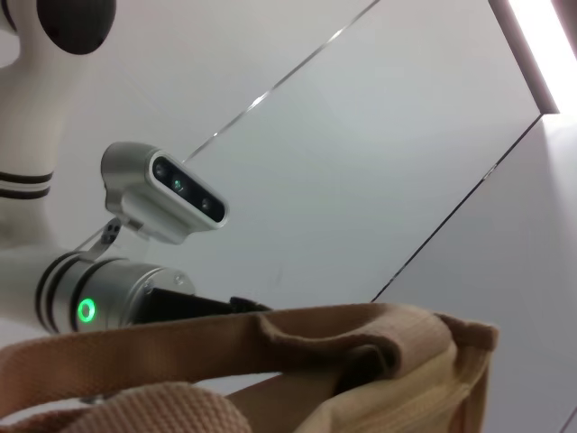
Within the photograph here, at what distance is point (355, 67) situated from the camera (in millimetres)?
924

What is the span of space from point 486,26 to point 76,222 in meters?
0.803

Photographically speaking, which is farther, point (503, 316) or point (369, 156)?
point (369, 156)

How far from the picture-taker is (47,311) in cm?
30.3

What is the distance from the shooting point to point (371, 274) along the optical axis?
3.216 feet

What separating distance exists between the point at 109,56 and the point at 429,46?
548mm

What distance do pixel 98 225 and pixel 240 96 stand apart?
11.42 inches

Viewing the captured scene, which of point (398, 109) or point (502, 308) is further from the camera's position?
point (398, 109)

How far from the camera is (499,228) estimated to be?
2.963ft

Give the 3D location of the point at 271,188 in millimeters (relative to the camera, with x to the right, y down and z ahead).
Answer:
(-37, -48, 888)

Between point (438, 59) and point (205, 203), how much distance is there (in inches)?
30.64

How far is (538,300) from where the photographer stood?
29.15 inches

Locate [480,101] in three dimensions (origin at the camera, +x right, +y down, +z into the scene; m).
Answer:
(0.355, -0.222, 1.048)

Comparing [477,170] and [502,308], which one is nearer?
[502,308]

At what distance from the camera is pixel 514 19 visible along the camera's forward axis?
41.02 inches

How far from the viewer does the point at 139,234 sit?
327 mm

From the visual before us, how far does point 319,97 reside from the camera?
35.66 inches

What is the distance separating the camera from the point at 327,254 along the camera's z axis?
0.942 m

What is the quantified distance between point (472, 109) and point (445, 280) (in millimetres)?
356

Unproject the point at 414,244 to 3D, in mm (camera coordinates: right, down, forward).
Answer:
(222, 50, 1012)

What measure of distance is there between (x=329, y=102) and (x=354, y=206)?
0.183 m
